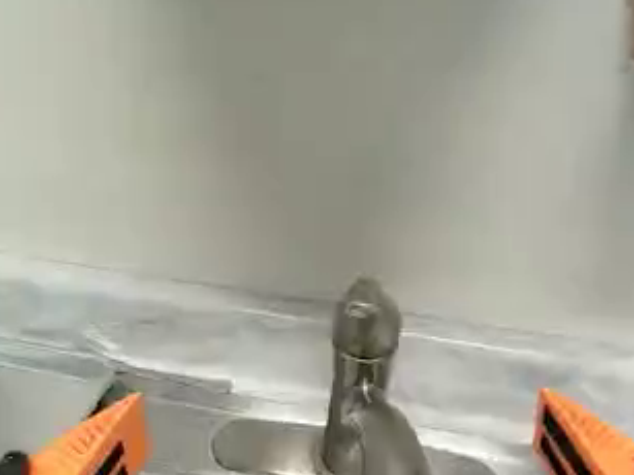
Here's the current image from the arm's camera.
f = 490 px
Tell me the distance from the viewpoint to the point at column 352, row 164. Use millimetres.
Roughly 393 mm.
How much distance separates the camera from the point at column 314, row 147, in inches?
Roughly 15.4 in.
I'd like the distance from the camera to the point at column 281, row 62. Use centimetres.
Roughly 36.3 cm.
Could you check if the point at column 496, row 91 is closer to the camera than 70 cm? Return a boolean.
True
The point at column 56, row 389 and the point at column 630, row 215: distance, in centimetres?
Roughly 53.9 cm.
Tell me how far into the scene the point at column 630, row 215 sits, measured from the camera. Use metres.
Roughly 0.367 m.
